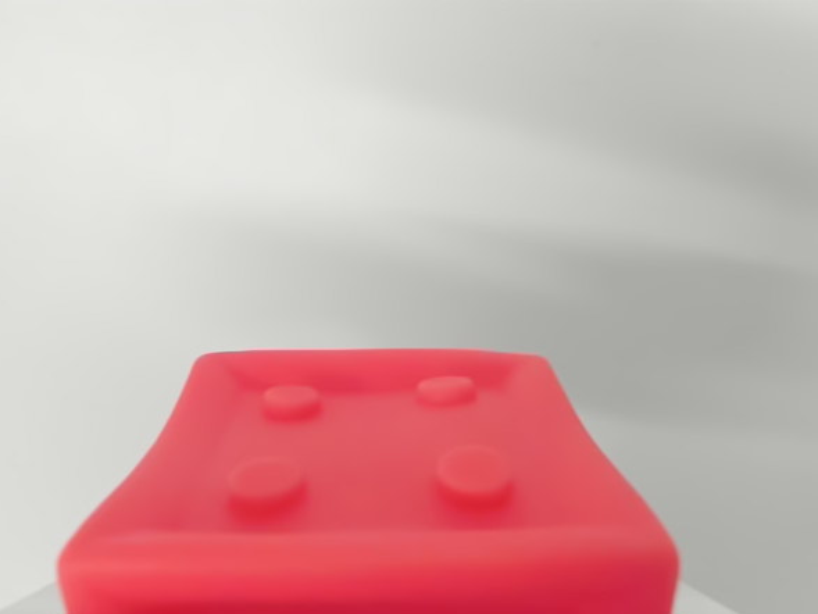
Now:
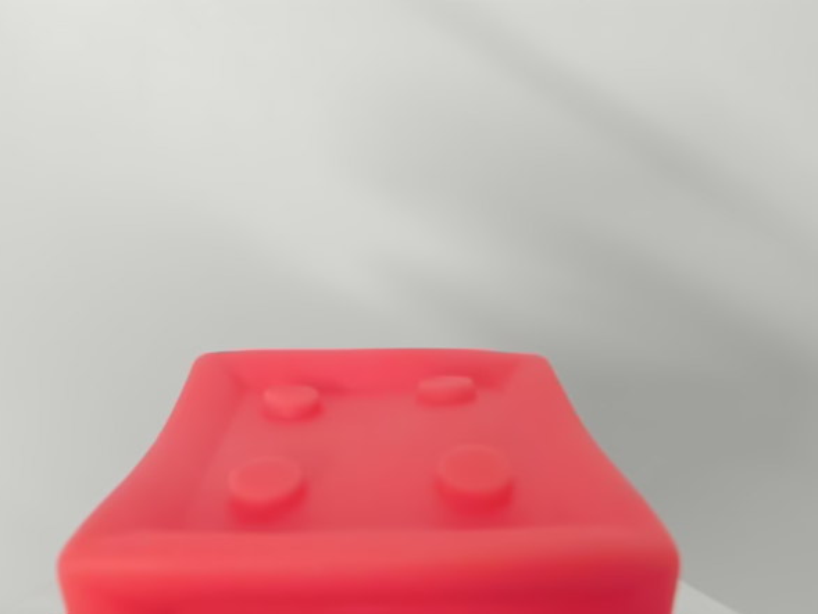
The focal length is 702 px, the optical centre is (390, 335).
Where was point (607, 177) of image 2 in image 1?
out of view
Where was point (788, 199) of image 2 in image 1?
out of view
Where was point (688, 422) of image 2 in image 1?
out of view
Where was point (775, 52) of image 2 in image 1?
out of view
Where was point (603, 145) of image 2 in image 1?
out of view
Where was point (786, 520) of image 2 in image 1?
out of view
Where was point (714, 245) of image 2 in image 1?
out of view
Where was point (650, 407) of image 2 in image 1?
out of view
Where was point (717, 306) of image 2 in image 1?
out of view
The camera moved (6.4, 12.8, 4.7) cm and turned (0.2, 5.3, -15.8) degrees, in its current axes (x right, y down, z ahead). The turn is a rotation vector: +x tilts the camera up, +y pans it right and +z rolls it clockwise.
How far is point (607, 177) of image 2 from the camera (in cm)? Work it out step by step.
Match in image 1: out of view, so can't triangulate
Depth by eye ≈ 22.3 cm
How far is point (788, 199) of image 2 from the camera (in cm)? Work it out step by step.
Match in image 1: out of view, so can't triangulate
Depth by eye ≈ 22.5 cm
